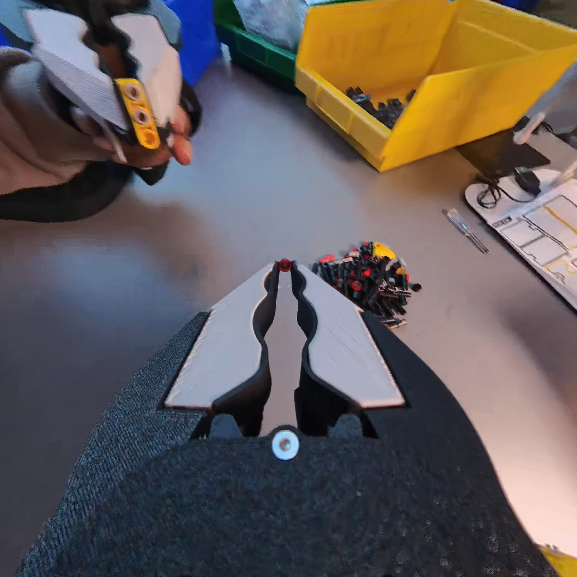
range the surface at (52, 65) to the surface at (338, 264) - 21.0 centimetres
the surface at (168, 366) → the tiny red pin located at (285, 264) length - 8.8 centimetres
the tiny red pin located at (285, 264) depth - 14.5 centimetres
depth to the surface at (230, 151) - 31.7 centimetres
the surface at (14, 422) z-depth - 15.9 centimetres
